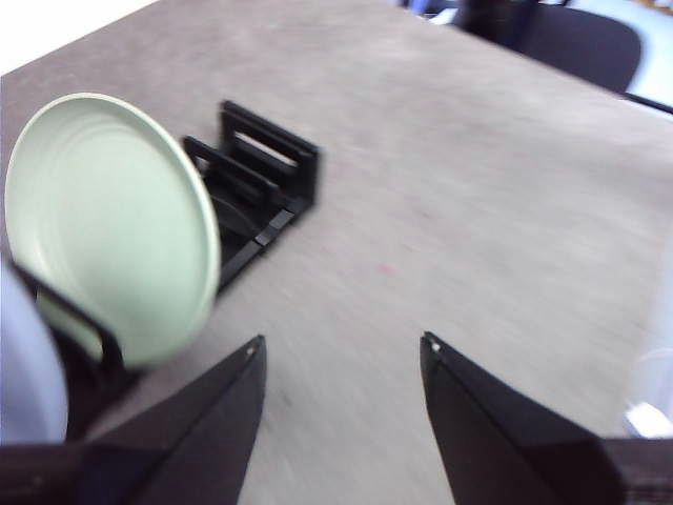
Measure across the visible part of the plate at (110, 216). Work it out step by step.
Real span ≈ 18.8 cm
Opposite edges: (22, 131), (209, 308)
Span in pixels = √((209 − 22)² + (308 − 131)²) = 257 px
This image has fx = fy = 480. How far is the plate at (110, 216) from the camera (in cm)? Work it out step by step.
Distance = focal length × real span / span in pixels = 480 × 18.8 / 257 = 35.1 cm
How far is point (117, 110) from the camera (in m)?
0.323
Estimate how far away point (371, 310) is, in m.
0.444
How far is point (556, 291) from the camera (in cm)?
47.9
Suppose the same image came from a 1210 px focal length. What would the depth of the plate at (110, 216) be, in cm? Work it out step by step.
Distance = focal length × real span / span in pixels = 1210 × 18.8 / 257 = 88.5 cm
